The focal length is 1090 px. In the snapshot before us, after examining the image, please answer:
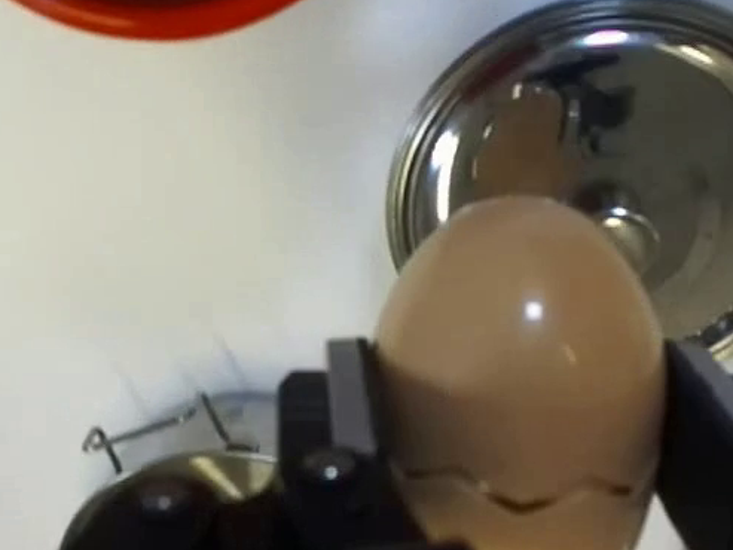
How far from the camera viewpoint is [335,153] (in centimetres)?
28.0

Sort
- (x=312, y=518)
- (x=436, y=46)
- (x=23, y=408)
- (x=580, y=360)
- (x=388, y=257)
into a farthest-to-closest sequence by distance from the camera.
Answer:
(x=23, y=408)
(x=388, y=257)
(x=436, y=46)
(x=580, y=360)
(x=312, y=518)

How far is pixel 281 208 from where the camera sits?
0.288 meters

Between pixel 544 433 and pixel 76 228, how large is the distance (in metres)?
0.181

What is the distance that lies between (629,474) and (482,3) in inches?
5.55

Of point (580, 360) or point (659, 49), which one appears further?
point (659, 49)

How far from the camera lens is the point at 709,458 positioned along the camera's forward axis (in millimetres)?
148

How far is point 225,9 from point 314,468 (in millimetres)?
87

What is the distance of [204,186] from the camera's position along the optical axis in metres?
0.286

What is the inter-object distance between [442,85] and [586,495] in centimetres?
12.5

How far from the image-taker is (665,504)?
166mm

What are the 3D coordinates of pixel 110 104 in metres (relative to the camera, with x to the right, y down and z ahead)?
(-0.066, -0.044, 0.277)

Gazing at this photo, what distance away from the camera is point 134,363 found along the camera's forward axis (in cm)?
31.3

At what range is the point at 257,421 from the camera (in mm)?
310

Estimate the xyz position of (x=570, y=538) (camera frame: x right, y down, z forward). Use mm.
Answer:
(28, 37, 153)

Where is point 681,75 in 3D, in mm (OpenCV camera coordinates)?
(68, -44, 243)

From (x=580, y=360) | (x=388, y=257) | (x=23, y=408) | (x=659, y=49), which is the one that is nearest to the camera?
(x=580, y=360)

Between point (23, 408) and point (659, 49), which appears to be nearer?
point (659, 49)

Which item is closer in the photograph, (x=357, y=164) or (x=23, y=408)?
(x=357, y=164)

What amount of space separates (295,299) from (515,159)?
7.8cm

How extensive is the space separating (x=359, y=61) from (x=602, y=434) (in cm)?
14.3

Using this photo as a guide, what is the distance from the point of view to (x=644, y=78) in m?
0.244

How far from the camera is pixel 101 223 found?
29.3 centimetres
